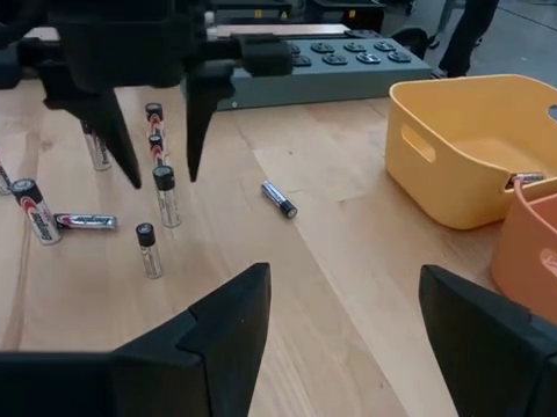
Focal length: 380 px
- How far should the hand move laterally to line up with the smooth yellow bin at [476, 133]? Answer in a sentence.
- Centering the tool tip on the smooth yellow bin calls for a sideways translation of 0.178 metres to the right.
- sideways offset the copper-and-black battery at [164, 175] vs gripper
Answer in a sentence.
- Centering the tool tip on the copper-and-black battery at [164, 175] calls for a sideways translation of 0.111 metres to the left.
- What is the forward (approach-axis) distance from the jaw tips to the copper-and-black battery at [164, 175]? Answer in a sentence.
- The forward distance from the fingertips along the approach axis to the copper-and-black battery at [164, 175] is 0.152 metres.
